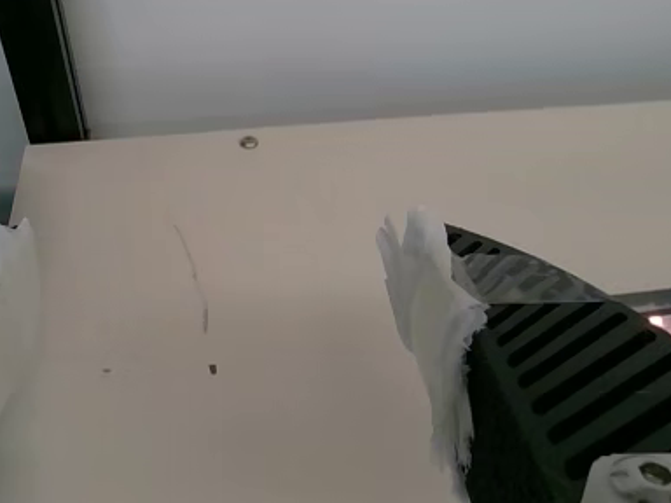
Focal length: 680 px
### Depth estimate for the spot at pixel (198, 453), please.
roughly 342 mm

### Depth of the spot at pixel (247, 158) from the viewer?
roughly 506 mm

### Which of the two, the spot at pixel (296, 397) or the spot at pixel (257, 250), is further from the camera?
the spot at pixel (257, 250)

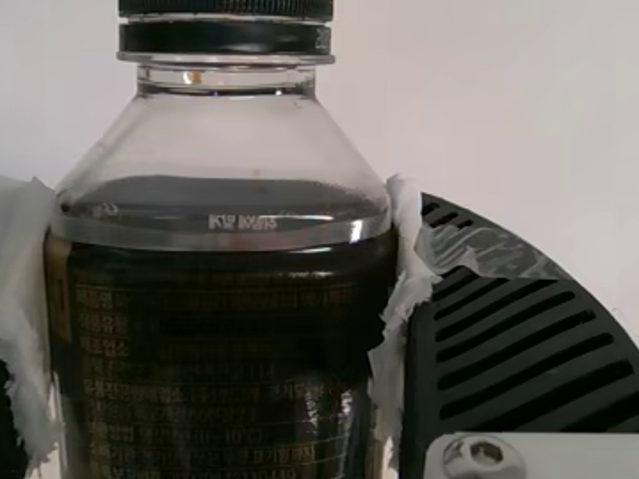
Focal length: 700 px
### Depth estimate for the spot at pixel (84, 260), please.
roughly 96 mm

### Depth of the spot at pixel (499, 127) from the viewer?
roughly 546 mm

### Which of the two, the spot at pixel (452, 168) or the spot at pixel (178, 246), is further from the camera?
the spot at pixel (452, 168)

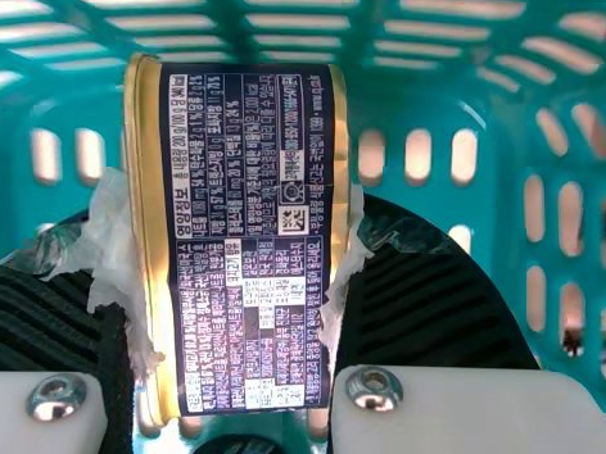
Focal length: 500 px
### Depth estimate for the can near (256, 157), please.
roughly 105 mm

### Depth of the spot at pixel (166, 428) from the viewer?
roughly 214 mm

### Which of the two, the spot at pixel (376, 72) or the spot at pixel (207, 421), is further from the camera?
the spot at pixel (207, 421)

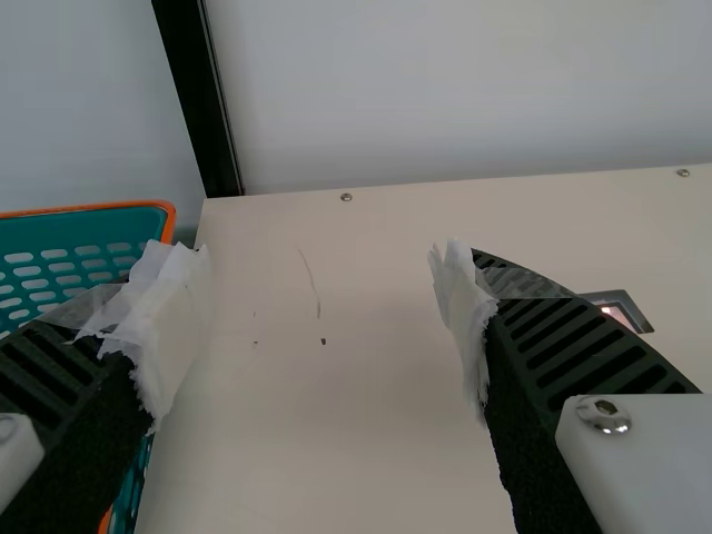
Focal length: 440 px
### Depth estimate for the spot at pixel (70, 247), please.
roughly 461 mm

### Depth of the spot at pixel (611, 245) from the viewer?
roughly 466 mm

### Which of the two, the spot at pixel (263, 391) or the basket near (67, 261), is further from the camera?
the basket near (67, 261)

